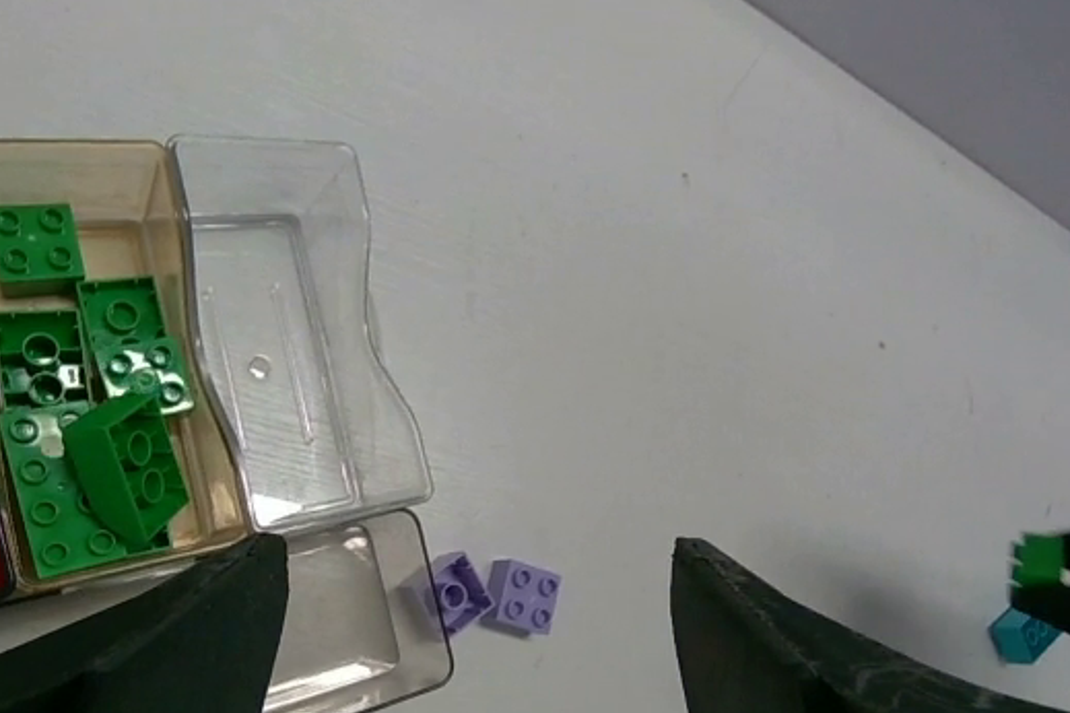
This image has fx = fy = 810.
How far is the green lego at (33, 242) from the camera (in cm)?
32.0
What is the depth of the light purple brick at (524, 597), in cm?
42.9
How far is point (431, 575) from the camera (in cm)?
37.9
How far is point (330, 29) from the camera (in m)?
0.427
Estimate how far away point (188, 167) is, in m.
0.327
